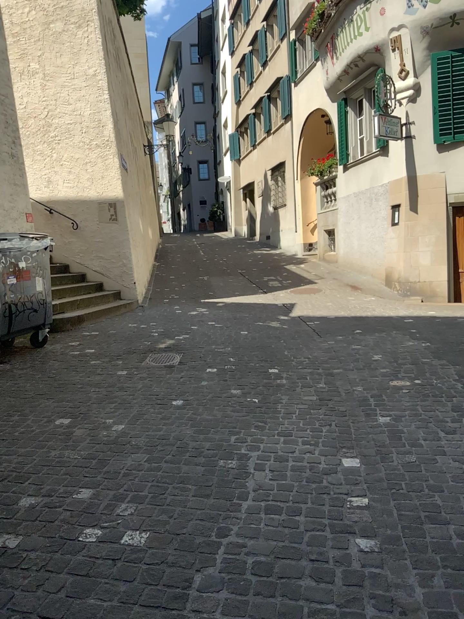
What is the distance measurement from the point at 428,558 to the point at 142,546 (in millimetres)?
1151

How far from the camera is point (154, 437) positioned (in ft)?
10.8

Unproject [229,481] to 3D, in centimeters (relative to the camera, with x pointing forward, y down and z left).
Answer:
(269, 91, 2)

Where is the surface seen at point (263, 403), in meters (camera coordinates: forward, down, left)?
(3.92, 0.73, -0.23)

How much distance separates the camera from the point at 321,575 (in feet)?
6.42

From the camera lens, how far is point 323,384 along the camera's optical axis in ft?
14.4

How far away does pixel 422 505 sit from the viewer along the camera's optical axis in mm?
2396

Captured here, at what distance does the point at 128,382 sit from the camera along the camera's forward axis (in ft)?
14.9

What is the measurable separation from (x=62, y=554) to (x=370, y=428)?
2.01 meters

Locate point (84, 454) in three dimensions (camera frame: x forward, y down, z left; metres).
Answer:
(3.05, 0.87, 0.88)

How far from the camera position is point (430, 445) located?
9.86 feet

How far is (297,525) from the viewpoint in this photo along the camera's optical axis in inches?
90.0

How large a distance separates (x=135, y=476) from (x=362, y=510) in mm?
1183

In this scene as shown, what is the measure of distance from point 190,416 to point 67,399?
1100 mm

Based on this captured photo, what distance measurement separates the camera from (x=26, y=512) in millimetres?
2445

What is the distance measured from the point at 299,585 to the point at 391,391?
2.40 metres

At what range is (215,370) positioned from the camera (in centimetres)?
494
